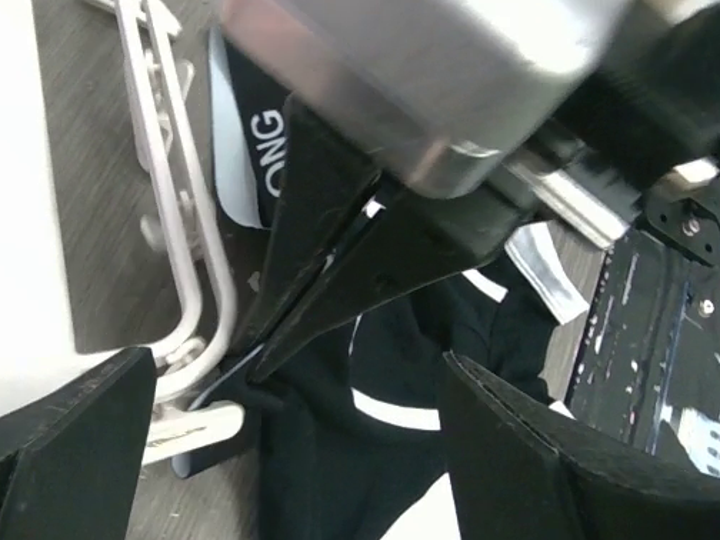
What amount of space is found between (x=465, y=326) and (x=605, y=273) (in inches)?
4.83

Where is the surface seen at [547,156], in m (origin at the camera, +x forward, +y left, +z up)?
(0.122, -0.035, 0.022)

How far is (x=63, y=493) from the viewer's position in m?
0.089

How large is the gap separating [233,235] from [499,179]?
0.686ft

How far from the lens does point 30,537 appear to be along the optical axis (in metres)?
0.078

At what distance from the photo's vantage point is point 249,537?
274 mm

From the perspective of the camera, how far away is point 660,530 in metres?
0.059

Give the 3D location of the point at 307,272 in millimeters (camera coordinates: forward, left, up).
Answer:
(170, 15, -1)

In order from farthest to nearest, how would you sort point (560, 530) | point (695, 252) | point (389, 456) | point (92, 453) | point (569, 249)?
point (695, 252) → point (569, 249) → point (389, 456) → point (92, 453) → point (560, 530)

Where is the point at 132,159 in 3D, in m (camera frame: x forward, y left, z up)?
(0.302, 0.114, 0.056)

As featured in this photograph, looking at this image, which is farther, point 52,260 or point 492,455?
point 52,260

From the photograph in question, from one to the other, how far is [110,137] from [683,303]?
1.202 feet

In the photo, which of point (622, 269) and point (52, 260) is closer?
point (52, 260)

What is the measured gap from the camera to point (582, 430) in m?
0.096

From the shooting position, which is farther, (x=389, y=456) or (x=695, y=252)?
(x=695, y=252)

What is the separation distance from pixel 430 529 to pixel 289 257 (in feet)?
0.652

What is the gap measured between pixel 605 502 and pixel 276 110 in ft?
0.944

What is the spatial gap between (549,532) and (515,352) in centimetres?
27.2

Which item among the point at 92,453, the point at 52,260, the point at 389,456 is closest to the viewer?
the point at 92,453

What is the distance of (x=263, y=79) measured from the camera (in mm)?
331

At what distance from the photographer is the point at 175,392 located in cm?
19.5

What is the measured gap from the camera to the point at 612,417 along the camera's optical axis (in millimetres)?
376

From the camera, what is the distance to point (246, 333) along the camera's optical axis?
0.196 meters
